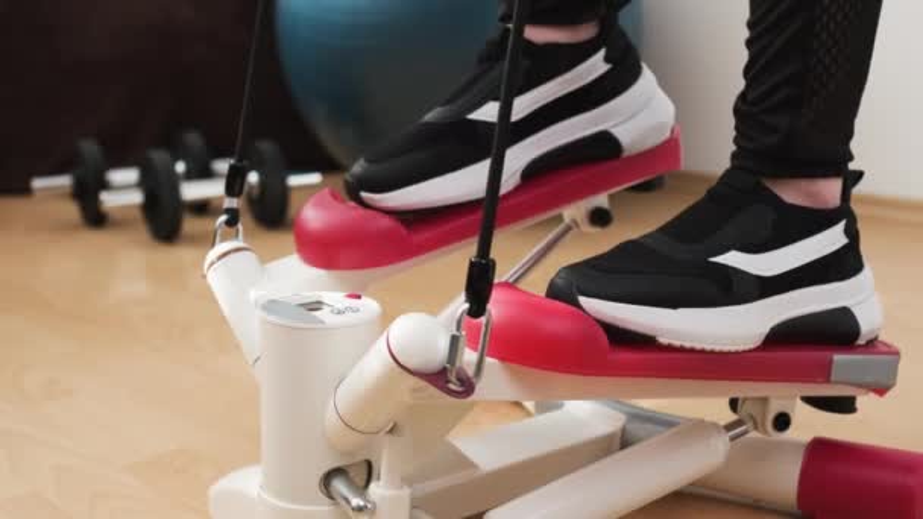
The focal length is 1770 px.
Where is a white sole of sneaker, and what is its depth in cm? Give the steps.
Location: (615, 116)
Endpoints: (375, 207), (670, 100)
Apparent span = sqrt((670 - 375)^2 + (207 - 100)^2) = 314 px
Actual span ≈ 27.8 cm
Depth = focal length * actual span / apparent span = 1770 * 27.8 / 314 = 156.7 cm
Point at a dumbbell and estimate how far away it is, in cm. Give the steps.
Location: (187, 191)
Endpoints: (78, 198), (318, 182)
Apparent span = sqrt((318 - 78)^2 + (198 - 182)^2) = 241 px
Actual span ≈ 35.3 cm
Depth = focal length * actual span / apparent span = 1770 * 35.3 / 241 = 259.3 cm
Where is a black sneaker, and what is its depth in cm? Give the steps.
Location: (733, 273)
Endpoints: (548, 289), (870, 270)
Apparent span = sqrt((870 - 548)^2 + (289 - 270)^2) = 323 px
Actual span ≈ 24.8 cm
Depth = focal length * actual span / apparent span = 1770 * 24.8 / 323 = 135.9 cm
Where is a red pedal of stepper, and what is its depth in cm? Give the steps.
Location: (595, 357)
Endpoints: (465, 327), (887, 387)
Apparent span = sqrt((887 - 465)^2 + (387 - 327)^2) = 426 px
Actual span ≈ 31.1 cm
Depth = focal length * actual span / apparent span = 1770 * 31.1 / 426 = 129.2 cm
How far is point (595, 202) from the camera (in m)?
1.613
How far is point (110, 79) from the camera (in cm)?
299.2
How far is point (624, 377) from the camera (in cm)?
130.8
